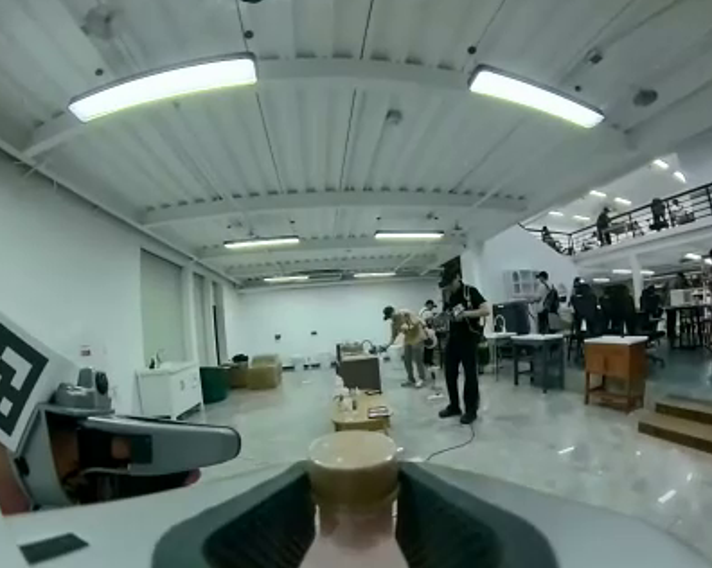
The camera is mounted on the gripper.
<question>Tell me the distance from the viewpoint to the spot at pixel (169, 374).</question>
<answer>I'd estimate 2.853 meters.</answer>
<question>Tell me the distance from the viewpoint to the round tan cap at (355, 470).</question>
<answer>I'd estimate 0.081 meters.</answer>
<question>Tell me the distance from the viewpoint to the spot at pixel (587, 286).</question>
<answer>I'd estimate 3.132 meters.</answer>
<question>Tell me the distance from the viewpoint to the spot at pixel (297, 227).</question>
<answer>I'd estimate 4.458 meters.</answer>
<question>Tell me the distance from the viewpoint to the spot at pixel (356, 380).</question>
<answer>I'd estimate 2.854 meters.</answer>
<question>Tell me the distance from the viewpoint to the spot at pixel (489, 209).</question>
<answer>I'd estimate 3.710 meters.</answer>
